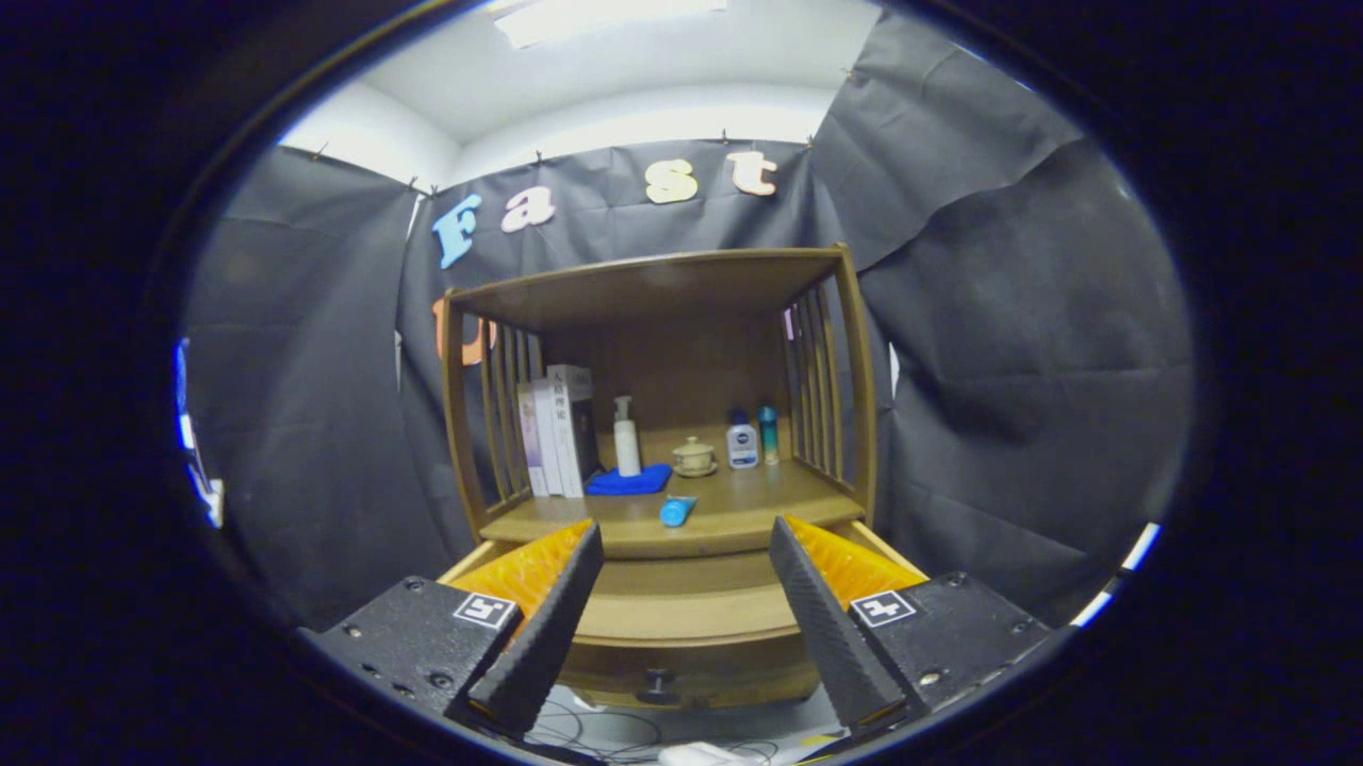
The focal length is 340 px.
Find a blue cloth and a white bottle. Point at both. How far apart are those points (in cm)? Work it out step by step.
Blue cloth: pixel (608, 485), depth ~ 57.1 cm
White bottle: pixel (626, 437), depth ~ 66.3 cm
Offset across the image ~ 8.7 cm
Depth offset = 66.3 - 57.1 = 9.2 cm
Total distance = sqrt(offset across the image**2 + depth offset**2) = sqrt(8.7**2 + 9.2**2) = 12.7 cm
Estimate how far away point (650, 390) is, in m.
0.709
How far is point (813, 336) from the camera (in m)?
0.528
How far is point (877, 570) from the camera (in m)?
0.085
